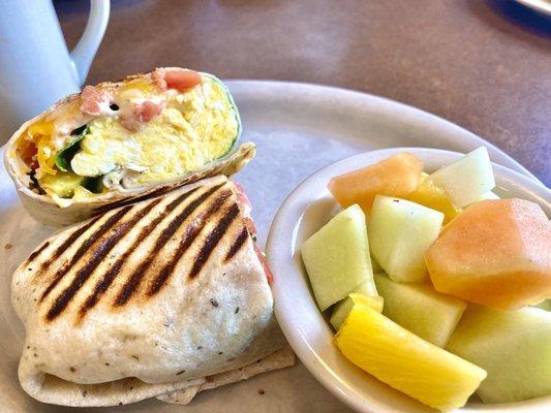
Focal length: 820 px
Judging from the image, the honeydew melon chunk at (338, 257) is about 1.6 in long.
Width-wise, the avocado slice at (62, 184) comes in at 0.4 in.
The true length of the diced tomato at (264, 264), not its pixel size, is 0.7 in.
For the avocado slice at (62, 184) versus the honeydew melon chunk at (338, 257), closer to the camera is the honeydew melon chunk.
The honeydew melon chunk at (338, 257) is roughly 1.0 in across.
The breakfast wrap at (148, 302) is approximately 3.1 in in width.
